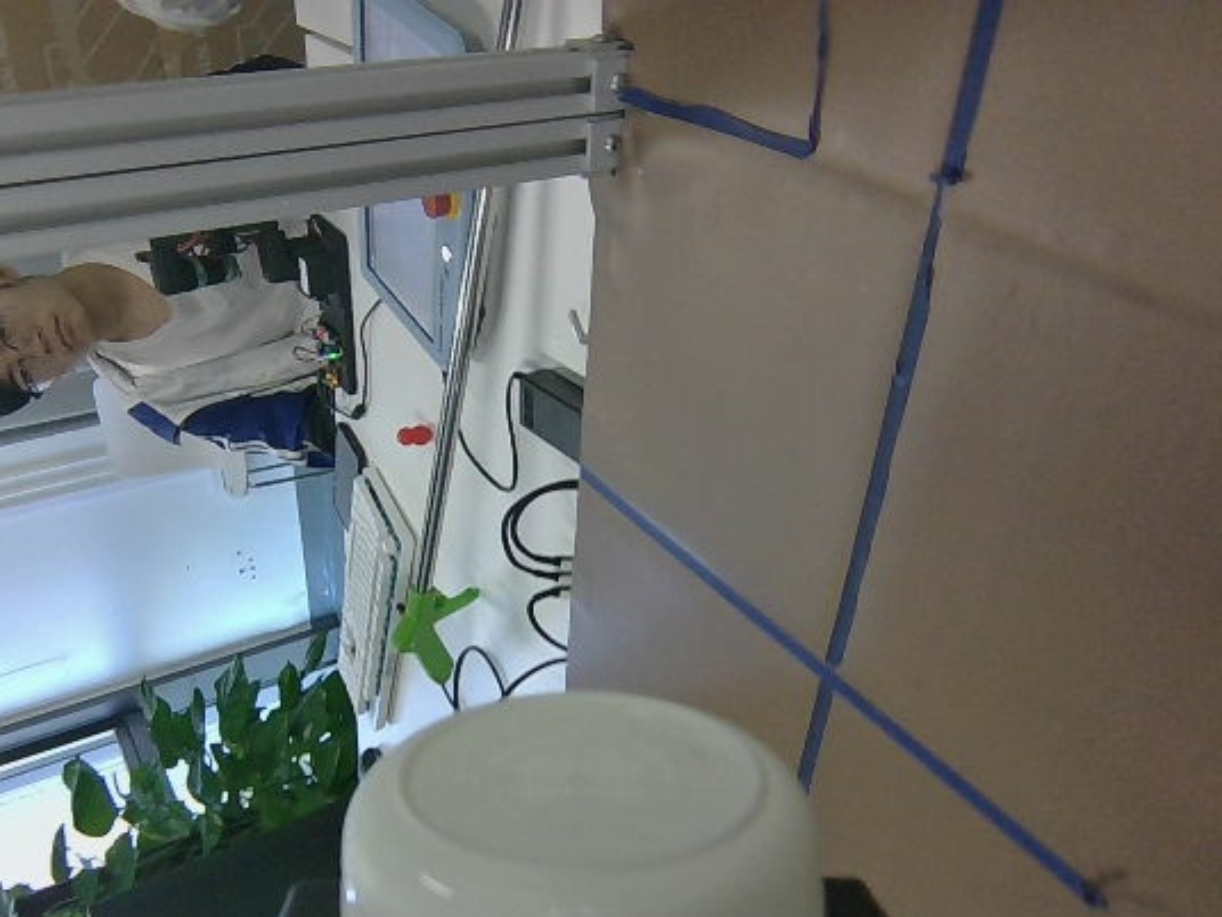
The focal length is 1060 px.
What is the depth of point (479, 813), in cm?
11.9
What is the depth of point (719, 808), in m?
0.119
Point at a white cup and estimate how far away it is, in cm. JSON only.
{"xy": [580, 890], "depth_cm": 10.5}
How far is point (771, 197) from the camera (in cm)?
49.8
